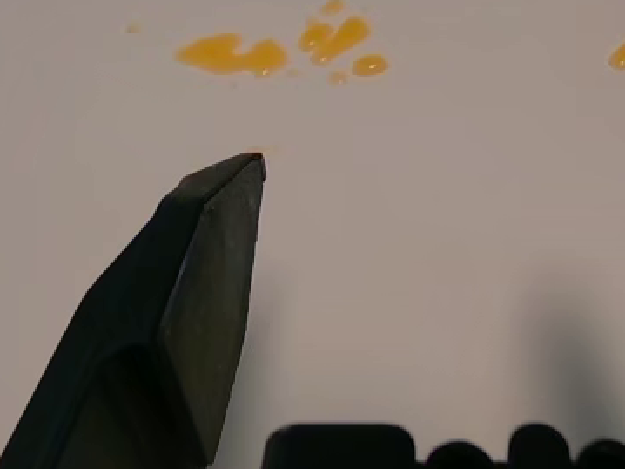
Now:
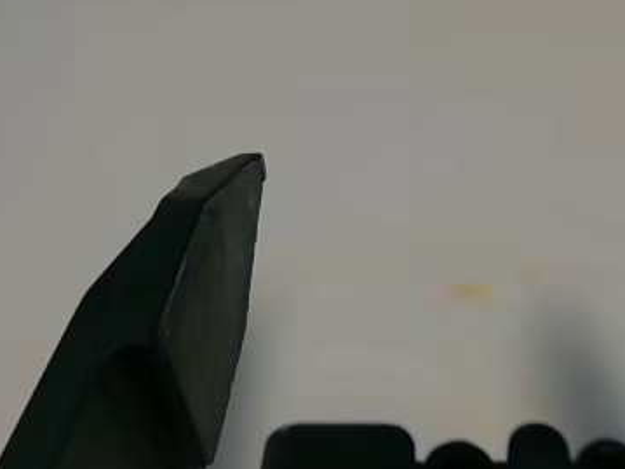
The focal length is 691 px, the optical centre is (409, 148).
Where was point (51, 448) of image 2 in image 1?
on the gripper
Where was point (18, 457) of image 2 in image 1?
on the gripper
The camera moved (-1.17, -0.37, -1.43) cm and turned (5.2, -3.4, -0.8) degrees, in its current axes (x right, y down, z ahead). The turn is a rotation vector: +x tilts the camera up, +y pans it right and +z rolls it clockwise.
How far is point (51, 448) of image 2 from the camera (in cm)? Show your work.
Same point in image 1: it moves with the camera, so can't triangulate
Depth ≈ 6.2 cm
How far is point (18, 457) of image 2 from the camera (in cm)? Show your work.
Same point in image 1: it moves with the camera, so can't triangulate
Depth ≈ 6.2 cm
